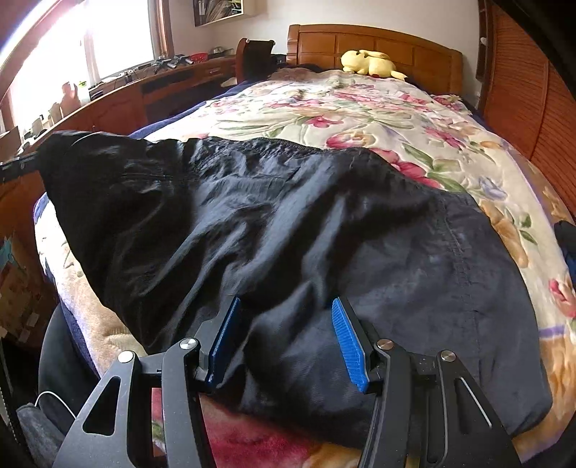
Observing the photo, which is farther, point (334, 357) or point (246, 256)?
point (246, 256)

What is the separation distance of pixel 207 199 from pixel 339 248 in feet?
0.48

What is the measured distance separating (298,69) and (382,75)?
0.58 m

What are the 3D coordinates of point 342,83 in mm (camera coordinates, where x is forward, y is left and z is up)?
(1047, -312, 917)

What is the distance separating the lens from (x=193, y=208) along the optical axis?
0.22 meters

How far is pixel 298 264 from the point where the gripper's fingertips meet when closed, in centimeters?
4.2

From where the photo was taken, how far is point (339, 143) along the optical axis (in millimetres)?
435

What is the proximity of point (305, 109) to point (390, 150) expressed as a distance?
0.36 metres

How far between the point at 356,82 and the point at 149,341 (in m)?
1.49

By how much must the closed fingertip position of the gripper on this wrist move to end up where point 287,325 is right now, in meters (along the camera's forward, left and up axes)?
(0.001, 0.002, -0.013)

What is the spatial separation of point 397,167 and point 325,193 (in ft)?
0.83

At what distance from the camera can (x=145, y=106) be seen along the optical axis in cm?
95.1

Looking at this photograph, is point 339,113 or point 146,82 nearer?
point 339,113

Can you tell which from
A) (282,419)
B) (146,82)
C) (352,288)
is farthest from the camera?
(146,82)

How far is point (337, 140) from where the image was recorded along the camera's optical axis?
0.45 meters

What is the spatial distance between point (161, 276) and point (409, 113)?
880mm

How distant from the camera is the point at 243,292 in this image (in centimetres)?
14.4

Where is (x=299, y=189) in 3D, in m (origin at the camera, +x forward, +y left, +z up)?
(0.221, -0.011, 0.053)

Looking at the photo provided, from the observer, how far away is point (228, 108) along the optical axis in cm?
72.6

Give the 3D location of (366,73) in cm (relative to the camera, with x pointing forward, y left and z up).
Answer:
(112.4, -51.1, 111.1)

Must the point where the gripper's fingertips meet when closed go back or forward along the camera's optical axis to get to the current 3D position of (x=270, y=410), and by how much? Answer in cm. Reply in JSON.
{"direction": "back", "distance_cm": 2.6}

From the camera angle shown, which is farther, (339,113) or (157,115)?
(157,115)

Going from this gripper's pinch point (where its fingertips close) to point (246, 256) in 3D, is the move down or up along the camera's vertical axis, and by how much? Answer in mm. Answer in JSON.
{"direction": "up", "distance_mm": 27}

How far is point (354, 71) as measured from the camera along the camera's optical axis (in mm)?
1147

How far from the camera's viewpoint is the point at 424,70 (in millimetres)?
1063

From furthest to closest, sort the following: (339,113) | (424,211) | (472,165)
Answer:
(339,113)
(472,165)
(424,211)

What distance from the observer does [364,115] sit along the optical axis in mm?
595
